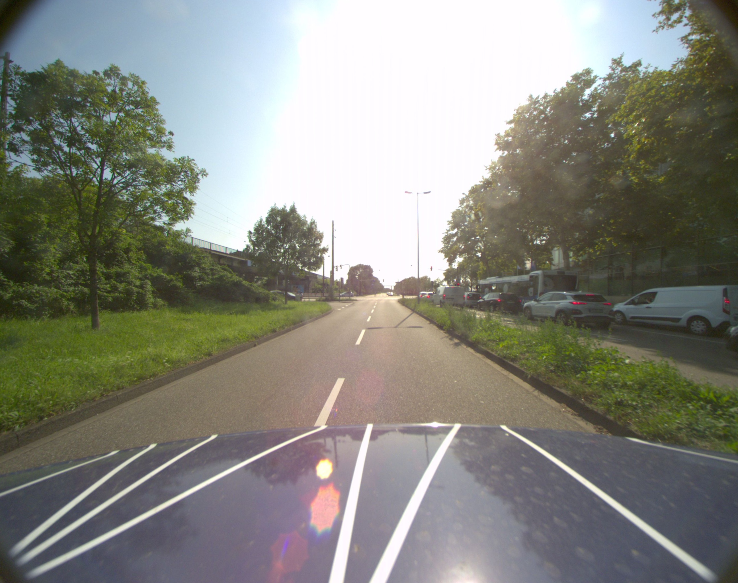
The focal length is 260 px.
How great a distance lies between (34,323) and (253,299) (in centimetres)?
1262

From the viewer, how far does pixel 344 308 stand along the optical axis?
25.7 metres

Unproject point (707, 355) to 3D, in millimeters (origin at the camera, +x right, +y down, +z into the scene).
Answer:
(8675, 1565, 6659)

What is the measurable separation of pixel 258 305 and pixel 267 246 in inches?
203

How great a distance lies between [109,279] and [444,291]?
65.6 ft

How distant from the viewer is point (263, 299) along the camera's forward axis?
2170 cm

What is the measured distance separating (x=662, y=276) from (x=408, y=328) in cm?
3866

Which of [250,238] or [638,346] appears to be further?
[250,238]

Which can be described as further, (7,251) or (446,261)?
(446,261)

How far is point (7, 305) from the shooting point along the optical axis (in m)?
7.35

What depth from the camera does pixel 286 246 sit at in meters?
24.1

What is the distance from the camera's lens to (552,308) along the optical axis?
38.5 ft

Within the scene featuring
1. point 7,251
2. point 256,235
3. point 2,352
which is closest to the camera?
point 2,352

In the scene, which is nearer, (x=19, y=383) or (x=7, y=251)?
(x=19, y=383)

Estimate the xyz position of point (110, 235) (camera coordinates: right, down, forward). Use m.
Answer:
(-7.64, -1.73, 7.60)

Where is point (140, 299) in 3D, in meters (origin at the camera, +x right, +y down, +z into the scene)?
(-9.90, 0.23, 11.17)

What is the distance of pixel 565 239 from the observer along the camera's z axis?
20871 mm

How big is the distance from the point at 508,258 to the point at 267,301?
3316 cm

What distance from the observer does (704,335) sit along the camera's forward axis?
354 inches

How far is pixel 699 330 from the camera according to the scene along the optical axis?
9.15m

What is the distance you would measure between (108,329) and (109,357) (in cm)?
272

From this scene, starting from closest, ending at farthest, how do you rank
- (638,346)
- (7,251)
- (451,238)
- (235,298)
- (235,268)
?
(638,346), (7,251), (235,298), (451,238), (235,268)

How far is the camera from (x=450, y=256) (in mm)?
38919
